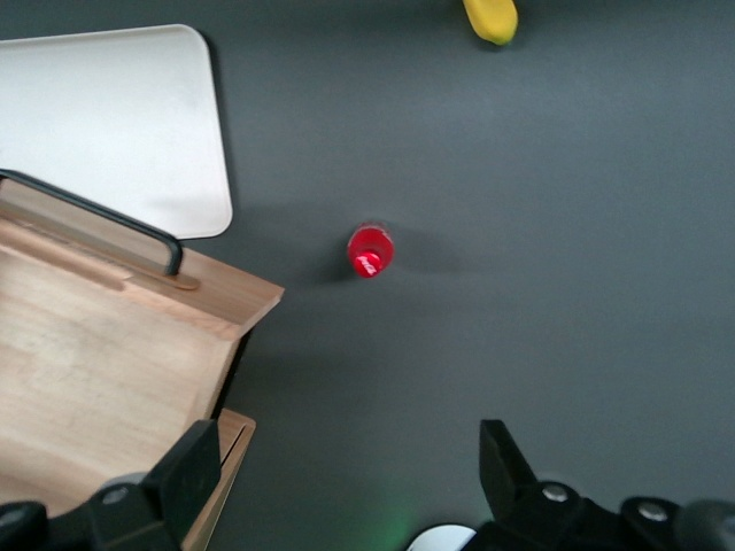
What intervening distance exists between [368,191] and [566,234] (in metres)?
0.28

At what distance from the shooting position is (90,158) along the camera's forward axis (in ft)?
1.97

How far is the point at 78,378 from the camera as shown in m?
0.35

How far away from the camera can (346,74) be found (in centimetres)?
57.0

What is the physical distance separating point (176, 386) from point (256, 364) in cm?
32.7

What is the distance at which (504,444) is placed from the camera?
0.389 ft

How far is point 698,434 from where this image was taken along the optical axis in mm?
680

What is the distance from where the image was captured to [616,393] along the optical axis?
0.67 m

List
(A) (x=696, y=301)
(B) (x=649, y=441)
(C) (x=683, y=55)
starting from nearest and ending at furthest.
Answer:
1. (C) (x=683, y=55)
2. (A) (x=696, y=301)
3. (B) (x=649, y=441)

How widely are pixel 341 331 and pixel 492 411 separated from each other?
0.26 metres

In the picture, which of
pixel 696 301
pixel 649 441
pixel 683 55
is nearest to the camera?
pixel 683 55

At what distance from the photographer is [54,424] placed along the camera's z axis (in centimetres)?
36.0

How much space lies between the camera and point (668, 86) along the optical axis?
0.57 metres

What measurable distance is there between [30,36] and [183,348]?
1.713ft

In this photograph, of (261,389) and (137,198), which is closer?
(137,198)

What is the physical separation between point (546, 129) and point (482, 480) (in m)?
0.55

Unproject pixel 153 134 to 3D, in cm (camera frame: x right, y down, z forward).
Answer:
(-29.5, -19.0, 59.1)

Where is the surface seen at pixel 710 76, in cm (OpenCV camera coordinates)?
(43.3, -25.7, 56.2)

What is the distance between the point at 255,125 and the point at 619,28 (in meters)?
0.48

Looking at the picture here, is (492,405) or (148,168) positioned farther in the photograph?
(492,405)

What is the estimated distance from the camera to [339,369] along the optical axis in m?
0.67

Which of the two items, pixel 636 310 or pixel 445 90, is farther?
pixel 636 310

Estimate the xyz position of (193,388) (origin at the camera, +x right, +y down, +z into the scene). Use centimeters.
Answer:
(-14.0, 8.8, 34.3)
